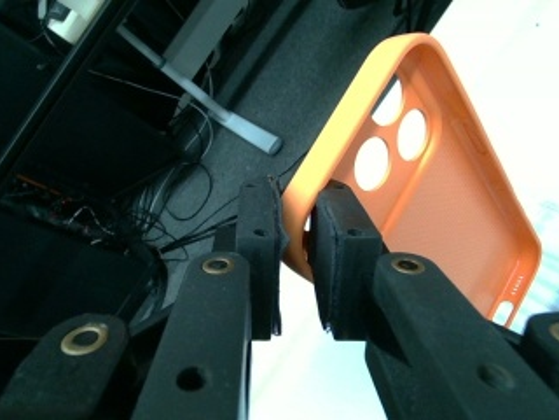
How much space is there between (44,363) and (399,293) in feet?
0.185

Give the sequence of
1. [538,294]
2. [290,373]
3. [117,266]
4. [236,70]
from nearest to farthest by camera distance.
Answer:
[538,294] < [290,373] < [117,266] < [236,70]

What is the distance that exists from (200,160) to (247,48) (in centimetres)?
60.4

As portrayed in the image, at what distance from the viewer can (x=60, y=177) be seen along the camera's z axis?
156.1cm

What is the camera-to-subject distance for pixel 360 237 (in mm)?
76

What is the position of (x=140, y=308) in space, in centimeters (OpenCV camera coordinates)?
(-52.6, 37.4, 141.8)

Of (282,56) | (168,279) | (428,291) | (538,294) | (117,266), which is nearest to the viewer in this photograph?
(428,291)

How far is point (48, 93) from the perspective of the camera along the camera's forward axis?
72.8cm

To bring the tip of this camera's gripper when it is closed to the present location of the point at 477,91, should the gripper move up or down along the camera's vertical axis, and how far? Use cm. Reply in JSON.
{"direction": "up", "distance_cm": 9.4}

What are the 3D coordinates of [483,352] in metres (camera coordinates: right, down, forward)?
(0.028, 0.019, 0.052)

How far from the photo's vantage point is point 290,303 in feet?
1.057

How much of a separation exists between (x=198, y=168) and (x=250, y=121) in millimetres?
310

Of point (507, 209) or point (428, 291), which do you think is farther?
point (507, 209)

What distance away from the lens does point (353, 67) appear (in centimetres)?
131.2

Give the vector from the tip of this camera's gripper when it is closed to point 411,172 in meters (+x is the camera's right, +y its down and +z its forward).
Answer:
(0.036, -0.014, 0.011)

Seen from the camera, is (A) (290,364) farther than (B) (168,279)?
No

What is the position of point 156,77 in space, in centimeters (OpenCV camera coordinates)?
(-51.8, -55.4, 157.4)

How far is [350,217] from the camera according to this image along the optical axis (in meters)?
0.084

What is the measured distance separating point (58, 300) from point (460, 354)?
4.488ft

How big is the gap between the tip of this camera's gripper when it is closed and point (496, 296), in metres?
0.133

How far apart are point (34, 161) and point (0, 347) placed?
74.8 centimetres

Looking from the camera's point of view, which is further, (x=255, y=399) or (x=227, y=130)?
(x=227, y=130)

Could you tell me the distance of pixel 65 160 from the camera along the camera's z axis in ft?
4.915

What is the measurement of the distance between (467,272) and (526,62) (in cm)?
20.1

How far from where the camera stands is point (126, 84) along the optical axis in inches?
59.77

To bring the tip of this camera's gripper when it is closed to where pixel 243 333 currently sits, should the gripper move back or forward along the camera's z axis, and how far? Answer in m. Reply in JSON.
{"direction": "back", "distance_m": 0.054}

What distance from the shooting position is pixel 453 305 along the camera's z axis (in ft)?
0.203
